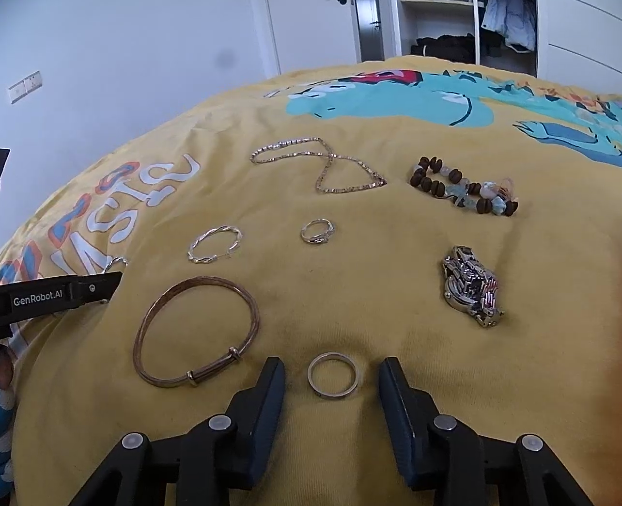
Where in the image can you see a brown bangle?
[151, 324]

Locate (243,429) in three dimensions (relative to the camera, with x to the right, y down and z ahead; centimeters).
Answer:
(-1.9, 4.7, 6.9)

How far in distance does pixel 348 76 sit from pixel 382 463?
814 millimetres

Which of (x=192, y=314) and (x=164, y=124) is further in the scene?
(x=164, y=124)

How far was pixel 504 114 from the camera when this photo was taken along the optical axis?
1.052ft

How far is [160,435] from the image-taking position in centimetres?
9.0

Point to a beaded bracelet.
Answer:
(463,185)

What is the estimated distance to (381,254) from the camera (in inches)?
5.90

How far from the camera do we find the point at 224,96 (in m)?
0.761

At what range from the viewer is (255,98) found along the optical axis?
58.1cm

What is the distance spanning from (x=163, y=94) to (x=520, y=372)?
6.209 feet

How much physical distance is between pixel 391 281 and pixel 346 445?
0.253ft

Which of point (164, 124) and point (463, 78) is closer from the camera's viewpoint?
point (463, 78)

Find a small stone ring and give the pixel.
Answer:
[317,231]

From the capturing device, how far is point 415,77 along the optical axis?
22.11 inches

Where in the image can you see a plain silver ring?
(311,382)

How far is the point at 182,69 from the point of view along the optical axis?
4.786 feet

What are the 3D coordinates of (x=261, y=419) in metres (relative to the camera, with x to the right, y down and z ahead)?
(-0.015, 0.047, 0.076)

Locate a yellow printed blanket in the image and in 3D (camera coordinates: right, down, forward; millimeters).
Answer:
(374, 290), at (29, 17, 133)

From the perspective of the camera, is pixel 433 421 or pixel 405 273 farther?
pixel 405 273

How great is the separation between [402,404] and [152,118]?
71.24 inches

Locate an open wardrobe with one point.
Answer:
(442, 8)

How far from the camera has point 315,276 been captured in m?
0.146
